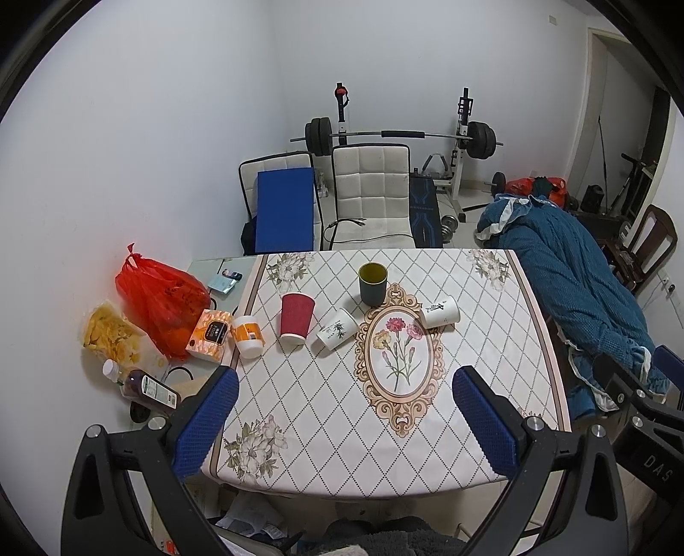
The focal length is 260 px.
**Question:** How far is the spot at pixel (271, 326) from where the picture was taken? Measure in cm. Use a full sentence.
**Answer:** From the lens, the spot at pixel (271, 326) is about 68.4 cm away.

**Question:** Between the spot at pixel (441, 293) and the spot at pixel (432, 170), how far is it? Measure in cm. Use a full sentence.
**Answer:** The segment joining the spot at pixel (432, 170) and the spot at pixel (441, 293) has a length of 192.9 cm.

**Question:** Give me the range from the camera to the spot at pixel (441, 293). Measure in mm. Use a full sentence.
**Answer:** Seen from the camera, the spot at pixel (441, 293) lies at a depth of 703 mm.

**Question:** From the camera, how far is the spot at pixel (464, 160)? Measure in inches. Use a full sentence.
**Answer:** From the lens, the spot at pixel (464, 160) is about 83.2 in away.

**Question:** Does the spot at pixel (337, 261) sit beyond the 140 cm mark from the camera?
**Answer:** No

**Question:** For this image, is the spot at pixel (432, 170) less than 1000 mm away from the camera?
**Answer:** No

